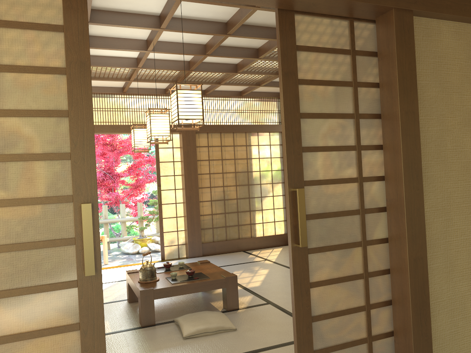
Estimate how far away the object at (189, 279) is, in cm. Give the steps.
Edges: (180, 281), (198, 277)
Real span ≈ 18.9 cm
Span in pixels = sqrt((198 - 180)^2 + (281 - 277)^2) = 18 px
Focal length ≈ 410 px
Distance from the camera = focal length * real span / span in pixels = 410 * 18.9 / 18 = 430.5 cm
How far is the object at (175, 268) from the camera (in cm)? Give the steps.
Edges: (156, 270), (189, 266)
Real span ≈ 38.9 cm
Span in pixels = sqrt((189 - 156)^2 + (270 - 266)^2) = 33 px
Distance from the camera = focal length * real span / span in pixels = 410 * 38.9 / 33 = 483.3 cm
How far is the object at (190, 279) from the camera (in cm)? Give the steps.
Edges: (180, 281), (198, 277)
Real span ≈ 18.6 cm
Span in pixels = sqrt((198 - 180)^2 + (281 - 277)^2) = 18 px
Distance from the camera = focal length * real span / span in pixels = 410 * 18.6 / 18 = 423.7 cm
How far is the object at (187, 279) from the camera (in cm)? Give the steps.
Edges: (168, 280), (206, 275)
Real span ≈ 40.7 cm
Span in pixels = sqrt((206 - 168)^2 + (280 - 275)^2) = 38 px
Distance from the camera = focal length * real span / span in pixels = 410 * 40.7 / 38 = 439.1 cm
